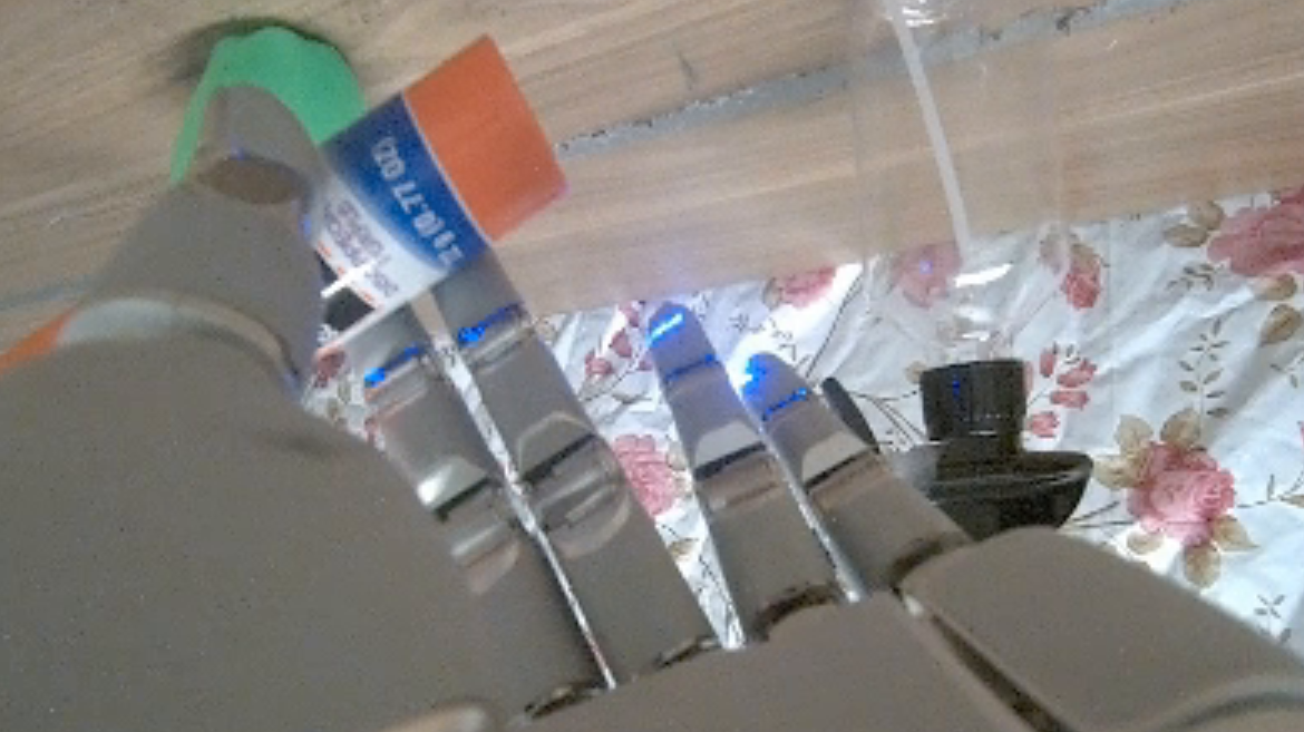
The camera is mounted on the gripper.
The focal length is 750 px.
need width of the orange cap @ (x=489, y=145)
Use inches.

0.7 inches

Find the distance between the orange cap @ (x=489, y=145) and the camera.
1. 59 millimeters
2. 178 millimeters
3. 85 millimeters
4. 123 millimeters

4

